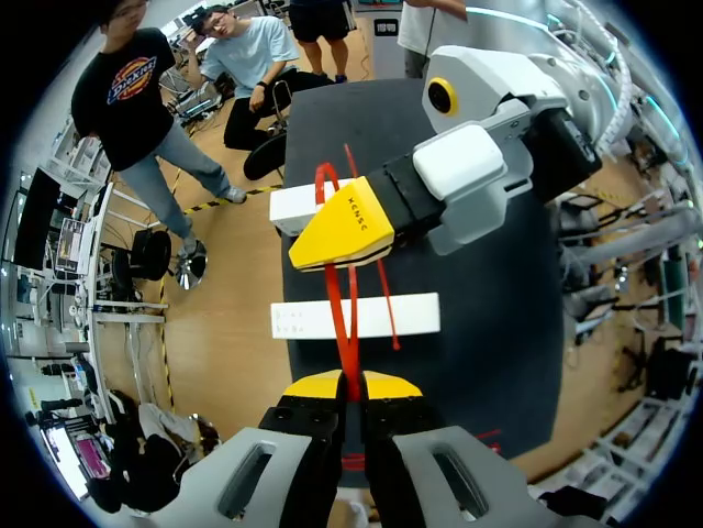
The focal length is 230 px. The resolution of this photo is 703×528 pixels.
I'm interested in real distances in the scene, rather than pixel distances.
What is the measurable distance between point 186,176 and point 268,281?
4.526ft

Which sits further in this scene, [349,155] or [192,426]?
[192,426]

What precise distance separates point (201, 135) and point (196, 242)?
121.2 centimetres

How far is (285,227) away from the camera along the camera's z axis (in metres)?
0.444

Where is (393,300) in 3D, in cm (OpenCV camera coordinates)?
(5.8, 4.5, 35.9)

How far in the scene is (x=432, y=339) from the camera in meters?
0.449

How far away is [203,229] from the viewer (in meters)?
1.427

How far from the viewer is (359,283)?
0.479 metres

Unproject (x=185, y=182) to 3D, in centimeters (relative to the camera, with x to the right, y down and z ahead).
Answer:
(-152.1, -79.9, 153.7)

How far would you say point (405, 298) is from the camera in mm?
358

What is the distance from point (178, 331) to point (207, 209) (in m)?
0.953

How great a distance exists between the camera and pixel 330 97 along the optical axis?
0.568 metres

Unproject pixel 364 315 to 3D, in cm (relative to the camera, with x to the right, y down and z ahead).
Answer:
(1.2, 6.7, 36.1)

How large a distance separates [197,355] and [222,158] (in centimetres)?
154.1

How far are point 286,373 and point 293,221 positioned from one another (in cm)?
108.9

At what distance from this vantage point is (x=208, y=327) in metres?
1.314

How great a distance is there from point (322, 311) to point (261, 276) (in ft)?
3.557

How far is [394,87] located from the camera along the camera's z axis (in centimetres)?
55.5

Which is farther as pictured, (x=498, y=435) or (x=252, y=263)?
(x=252, y=263)

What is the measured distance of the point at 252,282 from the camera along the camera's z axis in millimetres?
1322

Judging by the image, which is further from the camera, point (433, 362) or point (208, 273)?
point (208, 273)
